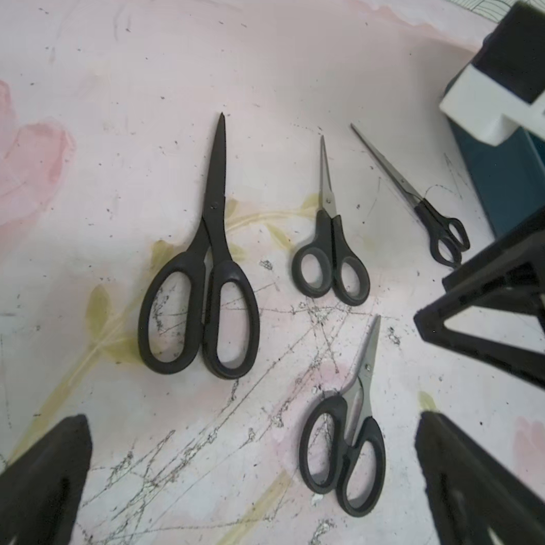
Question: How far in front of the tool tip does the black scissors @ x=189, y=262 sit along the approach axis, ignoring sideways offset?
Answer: around 0.116 m

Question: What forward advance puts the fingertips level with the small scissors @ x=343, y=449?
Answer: around 0.070 m

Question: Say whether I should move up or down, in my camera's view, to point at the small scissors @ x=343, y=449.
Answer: down

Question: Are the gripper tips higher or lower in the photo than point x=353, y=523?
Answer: higher

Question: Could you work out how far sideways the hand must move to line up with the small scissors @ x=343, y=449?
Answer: right 0.055 m

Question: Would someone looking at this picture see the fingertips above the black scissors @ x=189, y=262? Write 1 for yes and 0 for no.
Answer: 0

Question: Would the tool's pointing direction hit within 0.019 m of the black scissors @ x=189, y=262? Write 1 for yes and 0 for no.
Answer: 0

